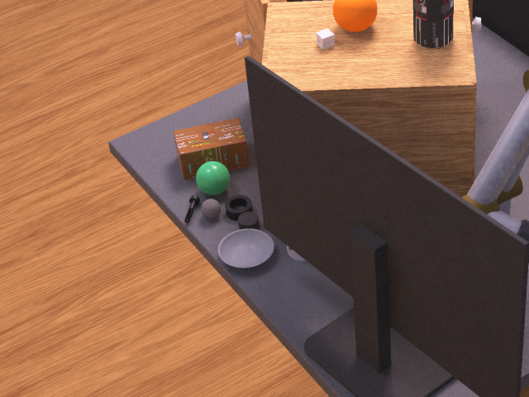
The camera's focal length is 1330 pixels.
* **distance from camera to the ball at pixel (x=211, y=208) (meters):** 2.4
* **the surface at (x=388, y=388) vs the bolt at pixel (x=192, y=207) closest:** surface at (x=388, y=388)
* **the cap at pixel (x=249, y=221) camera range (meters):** 2.4
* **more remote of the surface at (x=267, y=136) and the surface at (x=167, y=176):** surface at (x=167, y=176)
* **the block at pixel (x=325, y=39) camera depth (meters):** 2.2
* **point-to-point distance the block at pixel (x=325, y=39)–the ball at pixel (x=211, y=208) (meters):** 0.4
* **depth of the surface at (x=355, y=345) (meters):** 2.2
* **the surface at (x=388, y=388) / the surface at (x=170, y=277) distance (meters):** 1.6
